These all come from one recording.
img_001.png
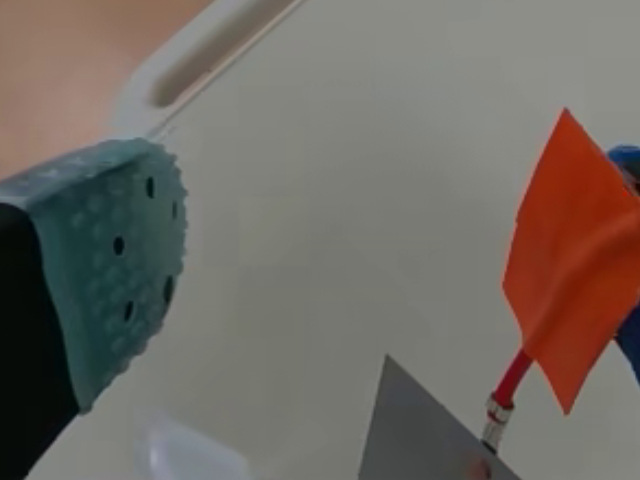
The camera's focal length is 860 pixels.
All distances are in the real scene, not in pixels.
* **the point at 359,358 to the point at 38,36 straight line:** 562mm.
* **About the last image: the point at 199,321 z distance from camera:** 306mm.
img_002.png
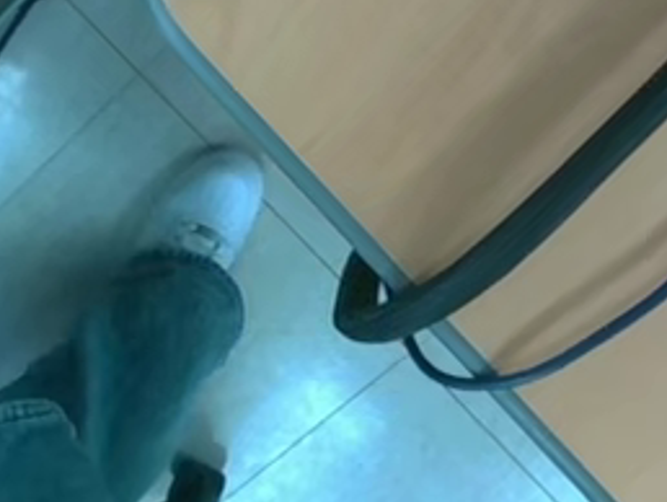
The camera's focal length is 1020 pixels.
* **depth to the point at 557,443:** 409mm.
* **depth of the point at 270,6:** 348mm.
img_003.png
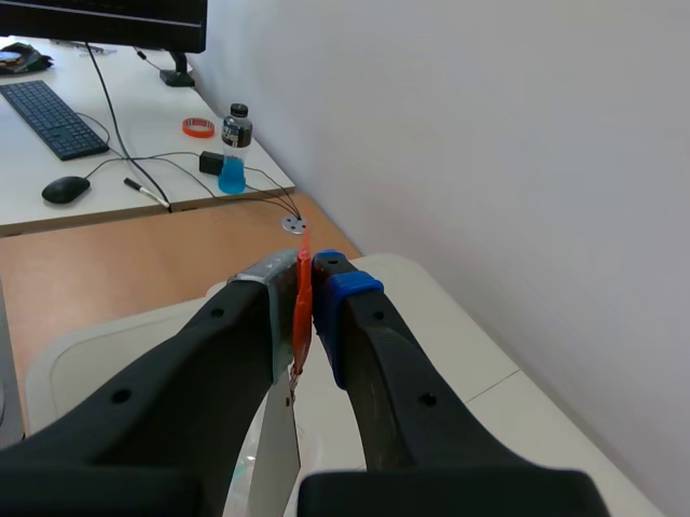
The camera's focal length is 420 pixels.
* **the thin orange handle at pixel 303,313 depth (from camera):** 118mm.
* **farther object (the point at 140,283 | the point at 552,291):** The point at 140,283.
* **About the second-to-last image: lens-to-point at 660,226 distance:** 380mm.
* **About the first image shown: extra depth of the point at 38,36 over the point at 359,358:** 461mm.
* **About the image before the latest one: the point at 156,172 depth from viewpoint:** 1100mm.
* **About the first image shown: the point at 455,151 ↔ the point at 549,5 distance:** 69mm.
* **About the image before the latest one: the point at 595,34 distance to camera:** 356mm.
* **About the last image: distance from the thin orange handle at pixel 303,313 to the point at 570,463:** 529mm.
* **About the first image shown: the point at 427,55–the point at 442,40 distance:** 8mm.
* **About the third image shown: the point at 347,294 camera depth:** 101mm.
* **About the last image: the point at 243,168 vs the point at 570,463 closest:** The point at 570,463.
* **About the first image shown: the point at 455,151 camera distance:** 295mm.
